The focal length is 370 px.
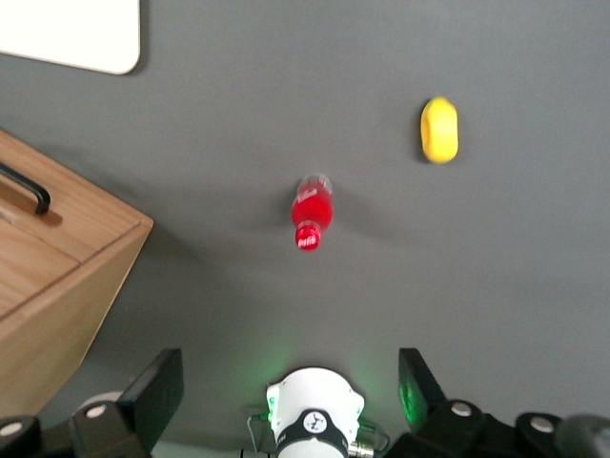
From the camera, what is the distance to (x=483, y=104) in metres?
0.503

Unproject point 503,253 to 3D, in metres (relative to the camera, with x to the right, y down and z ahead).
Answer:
(0.311, 0.038, 0.586)

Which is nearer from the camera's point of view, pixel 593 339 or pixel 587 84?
pixel 587 84

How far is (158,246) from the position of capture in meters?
0.607

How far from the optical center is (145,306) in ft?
2.143

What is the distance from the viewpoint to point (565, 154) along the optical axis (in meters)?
0.523

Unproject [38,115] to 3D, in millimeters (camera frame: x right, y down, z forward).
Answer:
(-398, -167, 535)

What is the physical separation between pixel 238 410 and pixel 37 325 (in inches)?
18.66

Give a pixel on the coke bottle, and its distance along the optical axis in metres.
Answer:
[312, 211], 0.429 metres

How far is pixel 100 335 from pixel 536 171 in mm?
791

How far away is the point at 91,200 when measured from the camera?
53.5cm

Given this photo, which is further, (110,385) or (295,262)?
(110,385)

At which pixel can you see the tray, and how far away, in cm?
[81, 32], 48.6 cm

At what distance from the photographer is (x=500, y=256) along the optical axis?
0.588 meters

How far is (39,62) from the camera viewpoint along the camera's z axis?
506 millimetres

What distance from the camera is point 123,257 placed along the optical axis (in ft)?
1.744

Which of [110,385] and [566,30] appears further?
[110,385]

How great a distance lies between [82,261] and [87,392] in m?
0.459

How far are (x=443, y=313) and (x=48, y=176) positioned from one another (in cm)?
65.4
